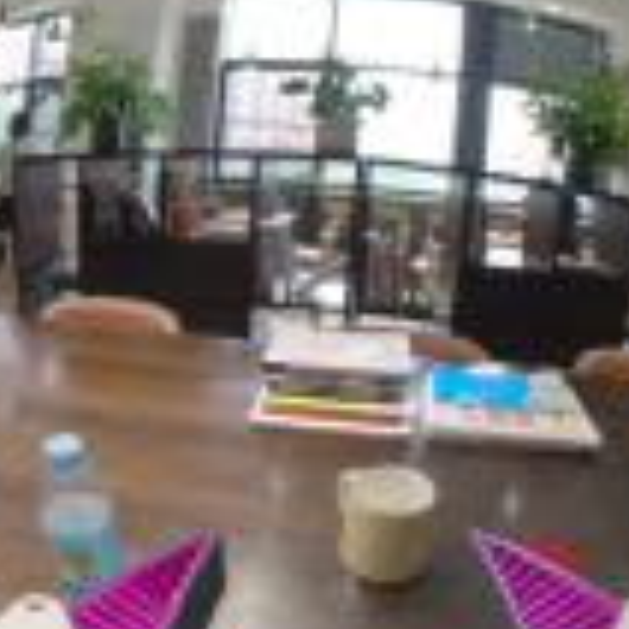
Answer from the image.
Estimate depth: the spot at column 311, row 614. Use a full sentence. The spot at column 311, row 614 sits 16.1 inches from the camera.
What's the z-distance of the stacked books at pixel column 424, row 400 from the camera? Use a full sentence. The distance from the camera to the stacked books at pixel column 424, row 400 is 32.2 inches.
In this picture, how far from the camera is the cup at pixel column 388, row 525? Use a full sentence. The camera's distance to the cup at pixel column 388, row 525 comes out to 17.0 inches.
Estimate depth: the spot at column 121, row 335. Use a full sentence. In this image, the depth of the spot at column 121, row 335 is roughly 44.0 inches.
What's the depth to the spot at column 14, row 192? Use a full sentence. Along the camera's viewing axis, the spot at column 14, row 192 is 78.8 inches out.
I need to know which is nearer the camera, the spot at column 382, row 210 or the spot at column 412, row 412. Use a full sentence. Between the spot at column 382, row 210 and the spot at column 412, row 412, the one more in the foreground is the spot at column 412, row 412.
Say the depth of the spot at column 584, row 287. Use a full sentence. The distance from the camera to the spot at column 584, row 287 is 70.9 inches.
